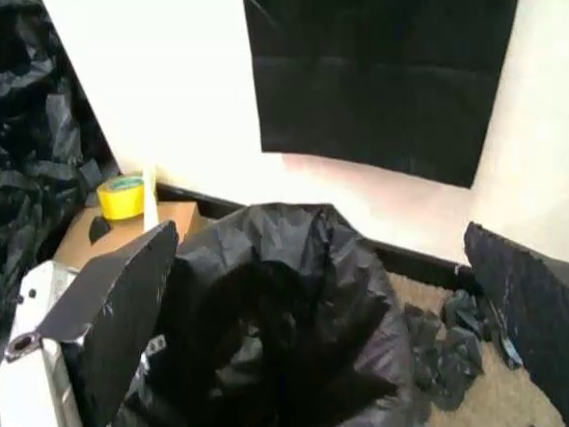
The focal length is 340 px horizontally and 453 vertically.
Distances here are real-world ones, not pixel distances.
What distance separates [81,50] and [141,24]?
7.33 inches

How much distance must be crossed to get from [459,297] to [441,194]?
16.5 centimetres

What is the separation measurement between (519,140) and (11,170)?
3.087 ft

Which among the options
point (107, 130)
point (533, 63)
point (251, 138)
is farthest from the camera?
point (107, 130)

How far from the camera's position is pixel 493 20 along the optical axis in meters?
0.347

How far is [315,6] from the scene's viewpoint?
0.413m

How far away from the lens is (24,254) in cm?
65.7

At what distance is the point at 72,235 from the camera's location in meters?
0.733

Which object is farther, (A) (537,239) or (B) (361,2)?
(A) (537,239)

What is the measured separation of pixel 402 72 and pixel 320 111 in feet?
0.386

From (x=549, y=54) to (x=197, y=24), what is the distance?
0.459m

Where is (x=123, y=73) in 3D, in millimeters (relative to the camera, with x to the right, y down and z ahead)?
(-312, -202, 650)

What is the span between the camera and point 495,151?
0.443m

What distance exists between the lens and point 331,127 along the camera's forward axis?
485 mm

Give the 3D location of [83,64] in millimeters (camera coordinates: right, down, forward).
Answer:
(-410, -227, 686)

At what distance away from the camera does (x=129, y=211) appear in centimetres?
71.4

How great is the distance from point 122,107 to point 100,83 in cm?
5.3

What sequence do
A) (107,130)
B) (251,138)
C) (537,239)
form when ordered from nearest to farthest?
(537,239), (251,138), (107,130)

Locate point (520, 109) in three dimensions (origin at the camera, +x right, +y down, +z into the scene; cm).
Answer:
(28.3, -9.3, 40.5)

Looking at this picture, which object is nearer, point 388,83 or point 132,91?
point 388,83

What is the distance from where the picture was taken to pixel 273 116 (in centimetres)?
51.3

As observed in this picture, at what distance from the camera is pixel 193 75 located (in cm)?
58.4

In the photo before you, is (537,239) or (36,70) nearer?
(537,239)
